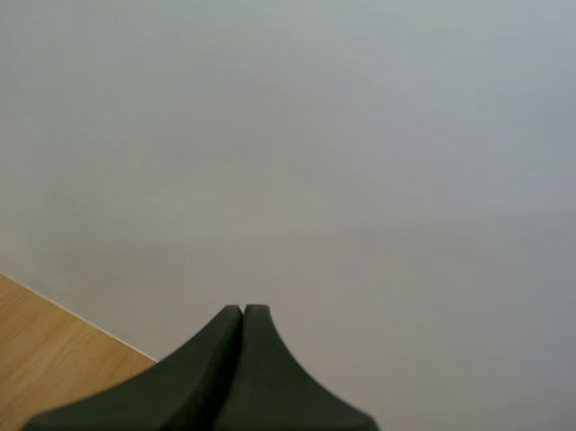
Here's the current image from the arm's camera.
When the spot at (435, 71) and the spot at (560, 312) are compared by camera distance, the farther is the spot at (560, 312).
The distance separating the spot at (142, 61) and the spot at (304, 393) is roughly 33.6 centimeters.
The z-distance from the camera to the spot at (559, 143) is 27.4 centimeters.
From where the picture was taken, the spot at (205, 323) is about 45.9 centimeters away.
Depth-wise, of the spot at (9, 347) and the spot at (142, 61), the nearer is the spot at (142, 61).
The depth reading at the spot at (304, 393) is 6.4 centimeters.
